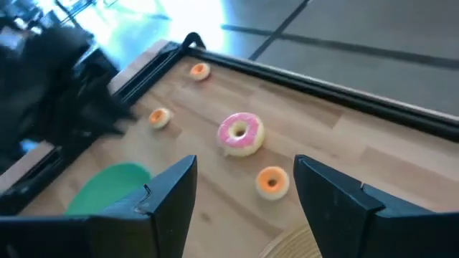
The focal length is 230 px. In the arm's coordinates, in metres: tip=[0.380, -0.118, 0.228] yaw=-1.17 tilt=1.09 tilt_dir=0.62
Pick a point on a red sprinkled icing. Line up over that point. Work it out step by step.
Red sprinkled icing: at (241, 142)
Going straight down, the gripper lands: below the image
Gap right in the image ~ -0.071 m
Gap up in the image ~ 0.167 m
Image right, in the arm's axes = (cos(yaw), sin(yaw)) = (cos(-1.17), sin(-1.17)) = (0.390, -0.921)
Image up, in the arm's axes = (-sin(yaw), cos(yaw)) = (0.921, 0.390)
Move = gap right * image right + gap up * image up = -0.071 * (0.390, -0.921) + 0.167 * (0.921, 0.390) = (0.126, 0.131) m
New position = tip + move = (0.380, -0.118) + (0.126, 0.131) = (0.506, 0.013) m
Length of the move = sqrt(0.126**2 + 0.131**2) = 0.182 m
Lined up before moving (within 0.02 m)? 0.182 >= 0.02, so no
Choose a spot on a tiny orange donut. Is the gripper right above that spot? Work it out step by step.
Tiny orange donut: at (273, 180)
Going straight down, the gripper lands: below the image
Gap right in the image ~ -0.031 m
Gap up in the image ~ 0.100 m
Image right, in the arm's axes = (cos(yaw), sin(yaw)) = (cos(-1.17), sin(-1.17)) = (0.390, -0.921)
Image up, in the arm's axes = (-sin(yaw), cos(yaw)) = (0.921, 0.390)
Move = gap right * image right + gap up * image up = -0.031 * (0.390, -0.921) + 0.100 * (0.921, 0.390) = (0.080, 0.068) m
New position = tip + move = (0.380, -0.118) + (0.080, 0.068) = (0.460, -0.050) m
Length of the move = sqrt(0.080**2 + 0.068**2) = 0.105 m
Lined up (within 0.02 m)? 0.105 >= 0.02, so no
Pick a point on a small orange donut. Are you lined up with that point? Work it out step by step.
Small orange donut: at (160, 117)
Going straight down, the gripper lands: below the image
Gap right in the image ~ -0.251 m
Gap up in the image ~ 0.281 m
Image right, in the arm's axes = (cos(yaw), sin(yaw)) = (cos(-1.17), sin(-1.17)) = (0.390, -0.921)
Image up, in the arm's axes = (-sin(yaw), cos(yaw)) = (0.921, 0.390)
Move = gap right * image right + gap up * image up = -0.251 * (0.390, -0.921) + 0.281 * (0.921, 0.390) = (0.161, 0.341) m
New position = tip + move = (0.380, -0.118) + (0.161, 0.341) = (0.541, 0.223) m
Length of the move = sqrt(0.161**2 + 0.341**2) = 0.377 m
Lined up (within 0.02 m)? 0.377 >= 0.02, so no
